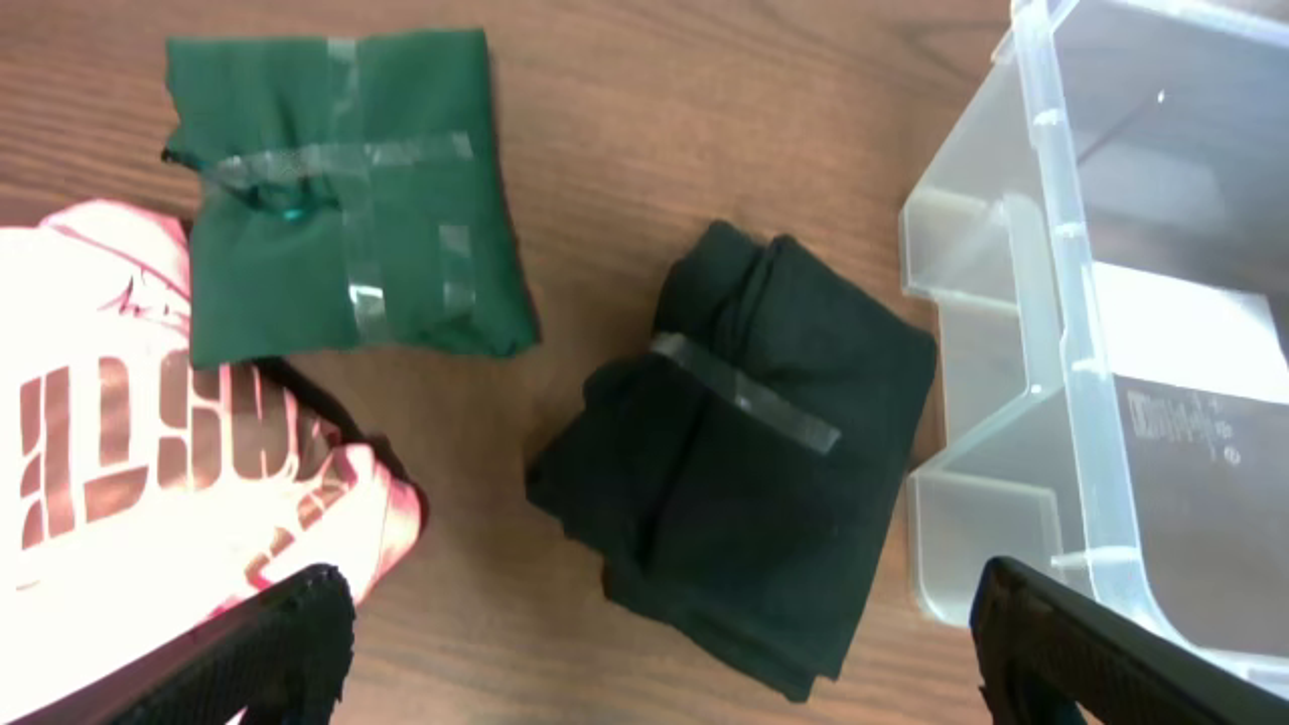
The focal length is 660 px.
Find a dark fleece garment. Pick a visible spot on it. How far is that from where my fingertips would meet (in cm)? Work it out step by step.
Where the fingertips would meet: at (643, 595), depth ≈ 9.5 cm
Dark fleece garment: at (732, 520), depth ≈ 24.4 cm
Ahead = object depth − fingertip depth = 24.4 − 9.5 = 14.9 cm
Right of the fingertips ≈ 3.2 cm
Down from the fingertips ≈ 2.5 cm
Distance = √(ahead² + right² + down²) = √(14.9² + 3.2² + 2.5²) = 15.4 cm
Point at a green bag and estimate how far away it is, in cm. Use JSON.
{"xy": [333, 137], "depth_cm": 28.4}
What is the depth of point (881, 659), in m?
0.286
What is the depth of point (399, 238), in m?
0.274
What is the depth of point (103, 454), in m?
0.220
